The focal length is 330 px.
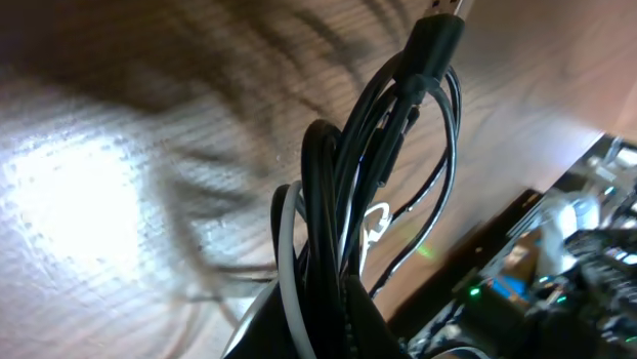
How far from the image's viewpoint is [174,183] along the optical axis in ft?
0.42

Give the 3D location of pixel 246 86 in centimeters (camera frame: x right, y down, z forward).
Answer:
(-2.8, -3.6, 12.9)

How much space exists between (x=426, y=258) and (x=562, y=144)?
32.8 centimetres

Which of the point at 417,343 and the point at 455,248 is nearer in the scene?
the point at 417,343

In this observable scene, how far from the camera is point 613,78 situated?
1.684 feet

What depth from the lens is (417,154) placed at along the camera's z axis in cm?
23.5

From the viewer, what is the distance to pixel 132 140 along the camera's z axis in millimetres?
111

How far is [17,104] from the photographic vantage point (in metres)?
0.09

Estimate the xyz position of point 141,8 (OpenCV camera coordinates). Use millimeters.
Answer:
(-52, -50, 96)

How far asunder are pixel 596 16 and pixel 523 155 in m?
0.15

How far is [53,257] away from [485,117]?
296 millimetres

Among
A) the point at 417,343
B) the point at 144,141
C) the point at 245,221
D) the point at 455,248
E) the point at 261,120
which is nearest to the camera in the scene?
the point at 144,141

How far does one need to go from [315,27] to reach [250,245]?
10.8 centimetres

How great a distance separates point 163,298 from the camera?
0.493 feet

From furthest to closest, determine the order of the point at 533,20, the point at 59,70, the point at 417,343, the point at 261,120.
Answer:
1. the point at 417,343
2. the point at 533,20
3. the point at 261,120
4. the point at 59,70

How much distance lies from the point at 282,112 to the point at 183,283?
0.09 m

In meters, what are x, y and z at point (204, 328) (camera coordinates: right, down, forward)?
(-0.061, 0.080, 0.177)

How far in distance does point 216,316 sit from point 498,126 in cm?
28.2

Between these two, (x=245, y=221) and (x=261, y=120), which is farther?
(x=245, y=221)

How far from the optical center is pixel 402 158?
225 mm

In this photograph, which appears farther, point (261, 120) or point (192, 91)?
point (261, 120)

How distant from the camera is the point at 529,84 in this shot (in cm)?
30.8

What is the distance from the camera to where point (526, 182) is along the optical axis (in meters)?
0.46
